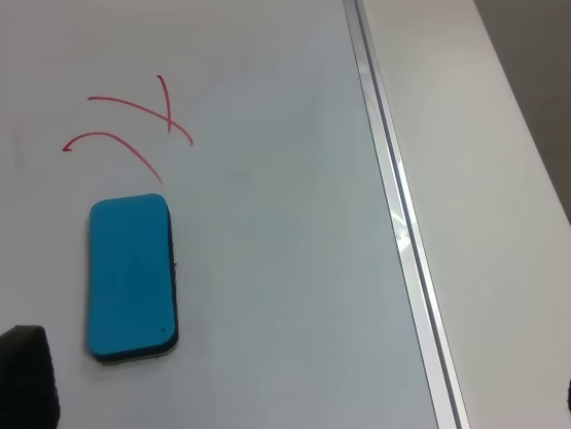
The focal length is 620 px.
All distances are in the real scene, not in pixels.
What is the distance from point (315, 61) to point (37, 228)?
0.280 metres

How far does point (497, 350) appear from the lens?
1.288ft

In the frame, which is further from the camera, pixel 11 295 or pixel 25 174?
pixel 25 174

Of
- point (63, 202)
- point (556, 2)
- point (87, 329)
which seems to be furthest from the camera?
point (556, 2)

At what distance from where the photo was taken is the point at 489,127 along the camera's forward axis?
52.3 centimetres

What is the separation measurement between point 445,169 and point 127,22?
0.334 metres

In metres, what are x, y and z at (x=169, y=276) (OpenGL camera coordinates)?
(-0.074, -0.039, -0.401)

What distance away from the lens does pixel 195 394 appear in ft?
1.222

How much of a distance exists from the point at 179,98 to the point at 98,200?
0.124 meters

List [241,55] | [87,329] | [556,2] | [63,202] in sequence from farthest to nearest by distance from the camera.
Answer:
[556,2] → [241,55] → [63,202] → [87,329]

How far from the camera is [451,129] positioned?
522 millimetres

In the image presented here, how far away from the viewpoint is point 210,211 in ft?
1.514

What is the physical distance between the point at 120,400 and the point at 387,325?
16.9cm

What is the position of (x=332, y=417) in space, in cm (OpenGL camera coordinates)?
(2.8, -11.8, -36.4)

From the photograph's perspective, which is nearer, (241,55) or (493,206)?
(493,206)

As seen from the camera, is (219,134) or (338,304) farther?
(219,134)

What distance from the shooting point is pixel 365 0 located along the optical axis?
64.1cm

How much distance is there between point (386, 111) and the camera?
0.531m

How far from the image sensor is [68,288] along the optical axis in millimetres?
419

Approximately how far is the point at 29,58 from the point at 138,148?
0.158 metres

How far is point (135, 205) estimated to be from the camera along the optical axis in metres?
0.435

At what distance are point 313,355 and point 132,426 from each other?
0.113 metres

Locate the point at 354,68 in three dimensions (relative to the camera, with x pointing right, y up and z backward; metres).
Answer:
(0.062, 0.132, -0.567)
